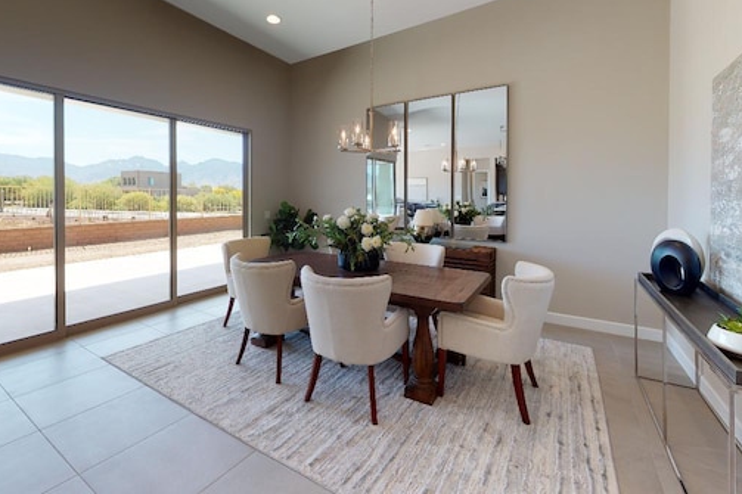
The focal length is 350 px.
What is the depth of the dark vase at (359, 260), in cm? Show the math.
Edges: (337, 261), (380, 262)
Actual size ≈ 36.4 cm
Size in pixels = sqrt((380 - 337)^2 + (262 - 261)^2) = 43 px
Distance from the camera = focal length * actual size / size in pixels = 350 * 36.4 / 43 = 296.3 cm
